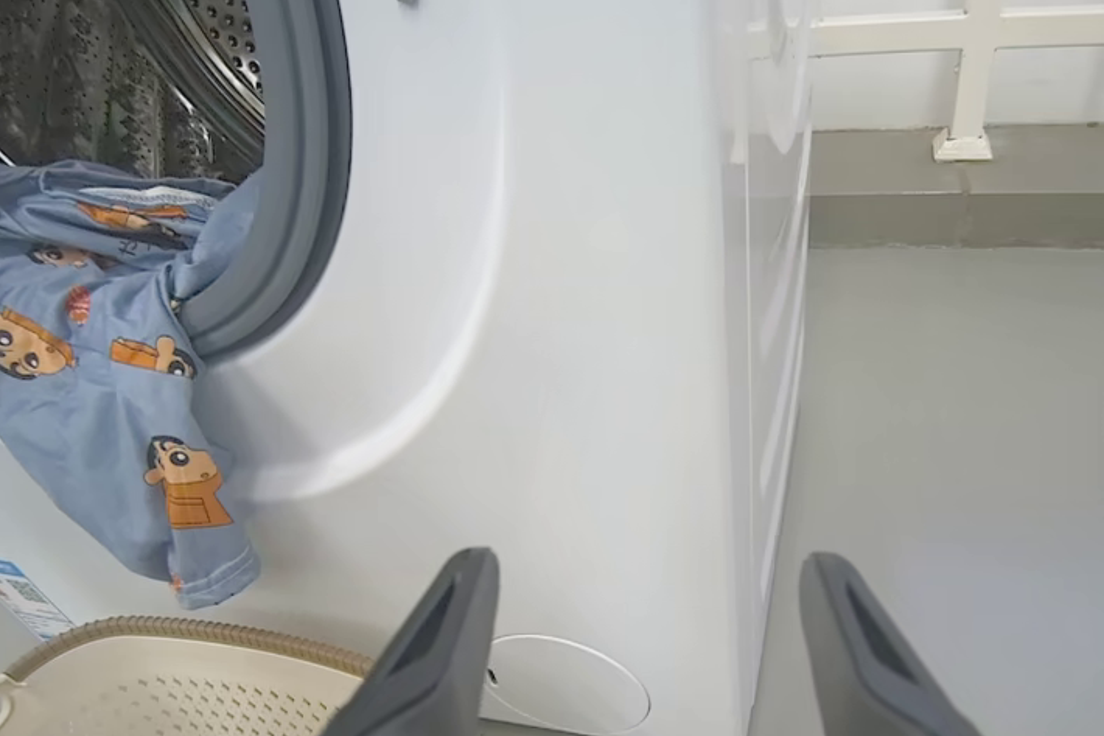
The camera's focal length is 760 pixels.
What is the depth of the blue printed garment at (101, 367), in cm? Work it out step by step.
Physical span ≈ 19.0 cm
Edges: (100, 166), (103, 543)
Apparent span = √((103 − 100)² + (543 − 166)²) = 377 px
Distance from the camera = focal length × physical span ÷ apparent span = 760 × 19.0 ÷ 377 = 38.3 cm
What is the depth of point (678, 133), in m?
0.22
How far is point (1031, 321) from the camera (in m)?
0.79
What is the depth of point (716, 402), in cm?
28.3
